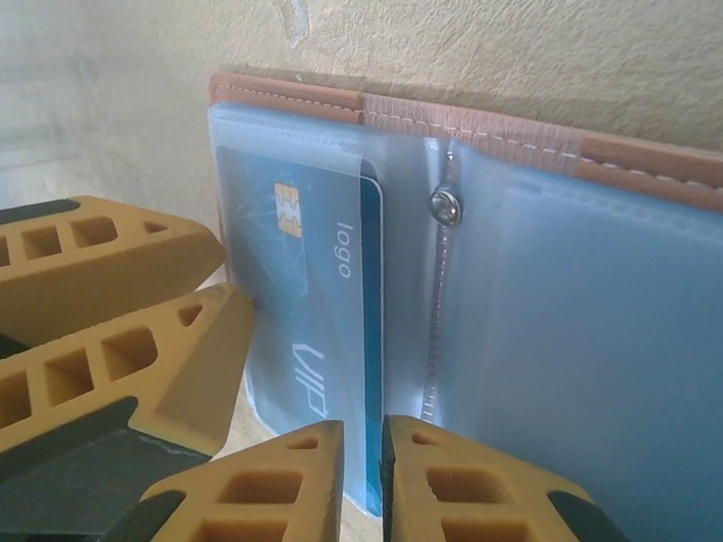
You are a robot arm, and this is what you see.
How much distance separates the camera from the spot at pixel (291,196) in cm?
9.7
Looking at this photo, what's the depth of the spot at pixel (22,75) in cm?
28.6
quick q: the spot at pixel (55,169) farther from cam than the spot at pixel (117,238)?
yes
If I'm looking through this camera, how far away is the spot at pixel (366,279) in cm?
9.0
Can you tell how far the spot at pixel (490,395) is from the camera in cm?
7.9
Range to the spot at pixel (290,350) in cm?
11.8
Please determine how far apart the spot at pixel (291,196) and the spot at pixel (22,75) are. I need it in cm.
29.1
